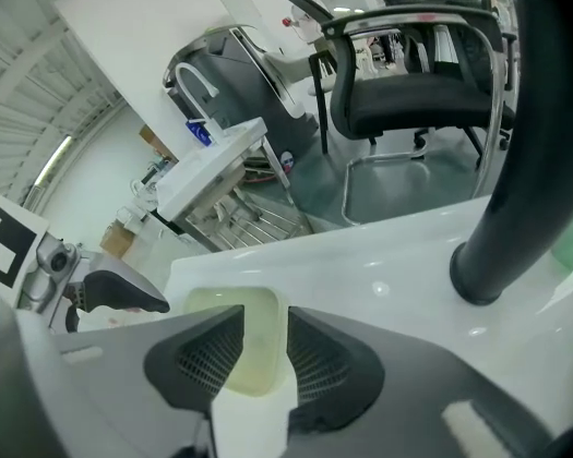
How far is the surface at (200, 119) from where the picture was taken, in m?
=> about 0.568m
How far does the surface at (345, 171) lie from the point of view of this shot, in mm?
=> about 907mm
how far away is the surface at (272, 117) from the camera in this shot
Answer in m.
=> about 0.954m
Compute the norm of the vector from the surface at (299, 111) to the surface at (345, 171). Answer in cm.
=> about 62.1cm
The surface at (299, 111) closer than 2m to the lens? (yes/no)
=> yes
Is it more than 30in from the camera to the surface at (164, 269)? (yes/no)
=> yes
